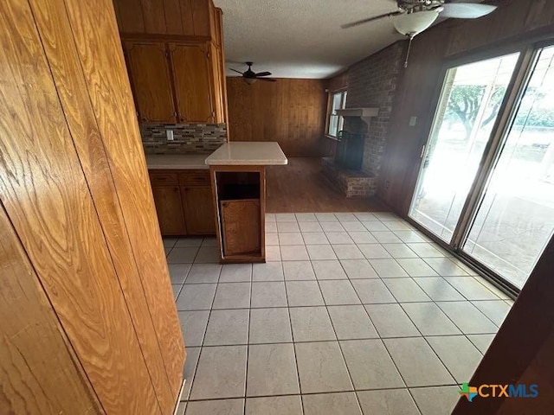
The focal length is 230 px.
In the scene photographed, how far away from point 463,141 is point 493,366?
8.31 ft

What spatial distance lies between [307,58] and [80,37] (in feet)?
16.1

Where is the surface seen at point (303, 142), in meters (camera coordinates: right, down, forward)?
(0.89, -2.20, 7.85)

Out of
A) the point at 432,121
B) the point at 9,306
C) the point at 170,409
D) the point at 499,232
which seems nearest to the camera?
the point at 9,306

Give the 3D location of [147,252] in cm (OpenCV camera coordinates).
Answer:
(-50, 18, 91)

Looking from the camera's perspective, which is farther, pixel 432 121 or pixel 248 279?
pixel 432 121

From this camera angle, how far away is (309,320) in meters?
1.70

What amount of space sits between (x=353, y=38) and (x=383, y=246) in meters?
2.94

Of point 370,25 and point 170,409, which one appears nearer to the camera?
point 170,409

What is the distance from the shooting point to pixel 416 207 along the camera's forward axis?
3221 millimetres

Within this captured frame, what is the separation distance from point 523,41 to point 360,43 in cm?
223

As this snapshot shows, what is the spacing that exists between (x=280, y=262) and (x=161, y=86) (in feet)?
7.16

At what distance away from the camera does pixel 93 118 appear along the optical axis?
2.03 ft

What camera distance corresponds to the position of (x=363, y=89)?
469cm

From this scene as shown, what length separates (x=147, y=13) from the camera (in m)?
2.18

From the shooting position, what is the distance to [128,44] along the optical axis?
2234mm

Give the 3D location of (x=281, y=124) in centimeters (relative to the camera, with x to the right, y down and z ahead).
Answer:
(16, -271, 762)

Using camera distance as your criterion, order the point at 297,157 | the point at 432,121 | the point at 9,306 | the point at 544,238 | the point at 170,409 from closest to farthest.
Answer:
the point at 9,306 < the point at 170,409 < the point at 544,238 < the point at 432,121 < the point at 297,157

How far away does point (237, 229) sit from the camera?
88.1 inches

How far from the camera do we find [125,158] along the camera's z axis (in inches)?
30.0

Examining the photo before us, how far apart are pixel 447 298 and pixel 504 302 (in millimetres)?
433

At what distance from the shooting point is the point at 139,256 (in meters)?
0.85

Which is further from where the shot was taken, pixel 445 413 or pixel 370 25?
pixel 370 25
